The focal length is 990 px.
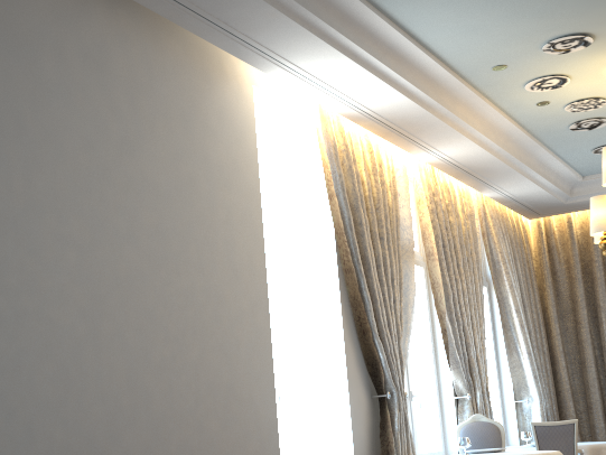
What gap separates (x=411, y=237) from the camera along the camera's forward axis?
10829 millimetres

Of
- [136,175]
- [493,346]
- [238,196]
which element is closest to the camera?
[136,175]

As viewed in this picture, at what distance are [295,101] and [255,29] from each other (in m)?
1.86

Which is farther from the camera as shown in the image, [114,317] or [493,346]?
[493,346]

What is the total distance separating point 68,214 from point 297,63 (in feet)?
9.13

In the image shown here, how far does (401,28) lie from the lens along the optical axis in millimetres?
8275

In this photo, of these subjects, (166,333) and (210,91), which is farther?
(210,91)

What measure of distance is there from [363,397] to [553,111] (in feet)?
12.4

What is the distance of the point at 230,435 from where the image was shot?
724 centimetres

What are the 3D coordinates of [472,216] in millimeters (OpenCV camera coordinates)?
(2133, -131, 12910)

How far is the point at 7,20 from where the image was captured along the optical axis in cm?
581

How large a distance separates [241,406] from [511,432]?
716 cm

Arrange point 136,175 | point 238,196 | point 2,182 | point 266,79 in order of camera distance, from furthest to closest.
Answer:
point 266,79, point 238,196, point 136,175, point 2,182

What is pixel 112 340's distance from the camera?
620cm

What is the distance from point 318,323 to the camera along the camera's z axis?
30.8 ft

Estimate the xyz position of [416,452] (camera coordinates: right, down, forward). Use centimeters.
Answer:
(121, 241, 1078)

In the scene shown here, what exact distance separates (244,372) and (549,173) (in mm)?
6839

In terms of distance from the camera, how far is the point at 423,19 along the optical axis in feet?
26.7

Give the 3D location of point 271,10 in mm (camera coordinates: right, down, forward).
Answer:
(-226, -1527, 7060)

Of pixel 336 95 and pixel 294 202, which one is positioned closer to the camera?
pixel 336 95

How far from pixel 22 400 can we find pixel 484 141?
22.6 feet

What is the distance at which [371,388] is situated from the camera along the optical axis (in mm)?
9613

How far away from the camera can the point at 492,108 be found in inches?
409
